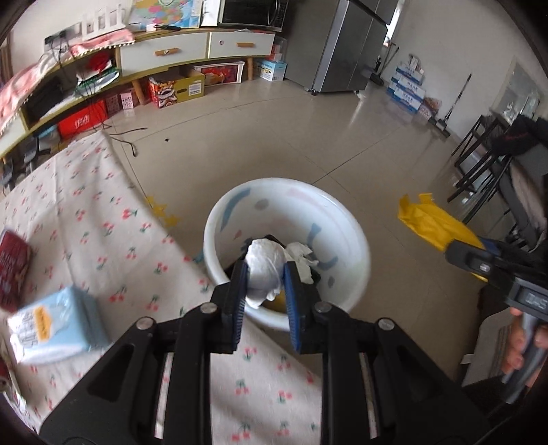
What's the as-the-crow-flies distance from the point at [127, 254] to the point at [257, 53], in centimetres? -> ~140.8 centimetres
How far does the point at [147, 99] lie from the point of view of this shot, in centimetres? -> That's 89.0 centimetres.
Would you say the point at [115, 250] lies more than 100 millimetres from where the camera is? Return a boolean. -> true
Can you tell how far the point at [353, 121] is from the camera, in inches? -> Looks like 45.7 inches.
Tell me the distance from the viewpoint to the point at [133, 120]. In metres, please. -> Roughly 0.800 metres from the viewpoint.
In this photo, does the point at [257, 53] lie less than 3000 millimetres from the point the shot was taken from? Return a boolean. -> true
